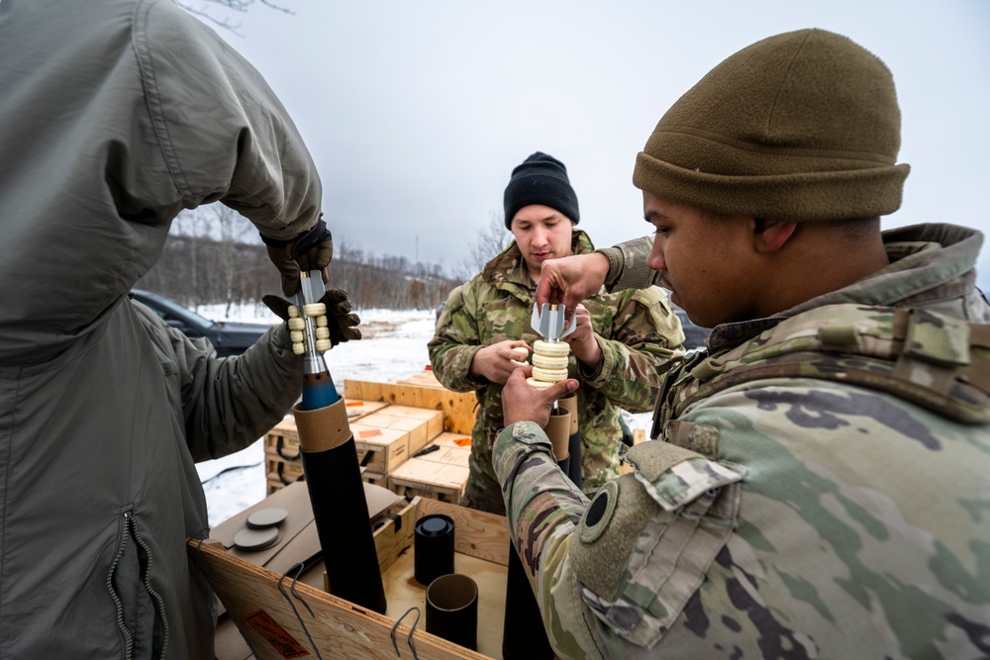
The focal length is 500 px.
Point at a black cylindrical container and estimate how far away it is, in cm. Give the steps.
Position in the image: (344, 524)
Endpoints: (326, 449), (363, 606)
Size in pixels = sqrt((363 - 326)**2 + (606 - 449)**2) = 161 px
True size ~ 32.6 cm
Depth = focal length * true size / size in pixels = 500 * 32.6 / 161 = 101.2 cm
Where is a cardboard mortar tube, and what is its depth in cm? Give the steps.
Position in the image: (322, 426)
Endpoints: (299, 433), (346, 420)
Size in pixels = sqrt((346 - 299)**2 + (433 - 420)**2) = 49 px
True size ~ 9.8 cm
Depth = focal length * true size / size in pixels = 500 * 9.8 / 49 = 100.0 cm
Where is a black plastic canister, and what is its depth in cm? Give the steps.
Position in the image: (433, 547)
Endpoints: (428, 584), (438, 514)
Size in pixels = sqrt((438 - 428)**2 + (584 - 514)**2) = 71 px
True size ~ 16.2 cm
Depth = focal length * true size / size in pixels = 500 * 16.2 / 71 = 114.1 cm
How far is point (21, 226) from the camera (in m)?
0.634
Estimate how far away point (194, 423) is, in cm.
122.8
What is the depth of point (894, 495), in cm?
51.3
